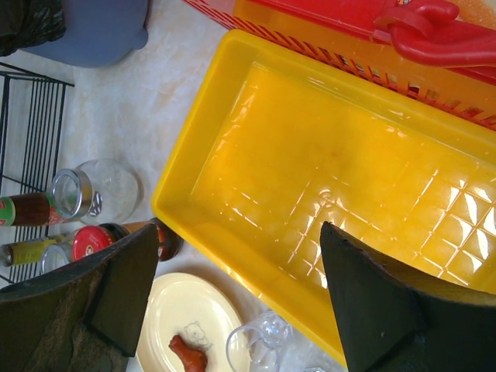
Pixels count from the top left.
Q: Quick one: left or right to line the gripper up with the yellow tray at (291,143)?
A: Right
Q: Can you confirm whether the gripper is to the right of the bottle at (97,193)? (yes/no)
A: Yes
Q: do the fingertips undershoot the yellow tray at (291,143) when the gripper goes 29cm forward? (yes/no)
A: No
